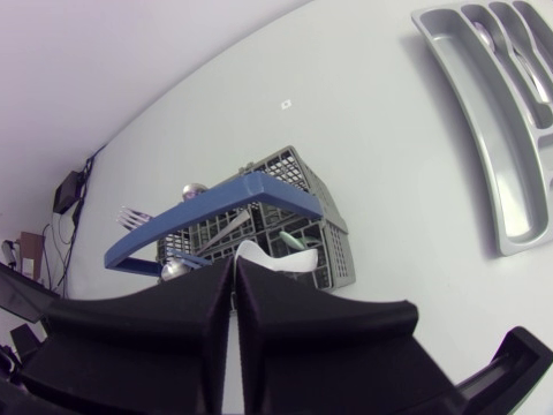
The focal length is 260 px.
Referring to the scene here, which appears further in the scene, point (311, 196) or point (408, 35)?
point (408, 35)

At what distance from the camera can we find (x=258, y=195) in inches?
6.36

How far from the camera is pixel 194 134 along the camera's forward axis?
0.532 metres

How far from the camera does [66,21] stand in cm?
33.3

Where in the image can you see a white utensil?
(271, 259)

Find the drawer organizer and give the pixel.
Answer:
[507, 197]

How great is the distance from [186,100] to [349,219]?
48.9 centimetres

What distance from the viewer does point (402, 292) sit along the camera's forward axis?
28.1cm

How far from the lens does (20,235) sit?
4.497 feet

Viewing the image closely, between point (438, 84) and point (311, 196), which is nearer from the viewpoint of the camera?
point (311, 196)

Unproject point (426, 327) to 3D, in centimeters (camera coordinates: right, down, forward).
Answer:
(18.6, 14.4, 25.4)

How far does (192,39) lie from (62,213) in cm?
96.2

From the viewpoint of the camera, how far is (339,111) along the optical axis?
1.238ft

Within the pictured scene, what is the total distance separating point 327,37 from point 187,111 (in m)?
0.363

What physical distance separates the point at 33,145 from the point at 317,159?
1.019 m

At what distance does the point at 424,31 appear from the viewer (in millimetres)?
269

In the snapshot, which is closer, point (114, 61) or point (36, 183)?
point (114, 61)

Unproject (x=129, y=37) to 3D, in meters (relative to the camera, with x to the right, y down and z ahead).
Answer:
(-0.337, -0.409, 0.455)

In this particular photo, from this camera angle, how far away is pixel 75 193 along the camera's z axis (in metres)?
0.800
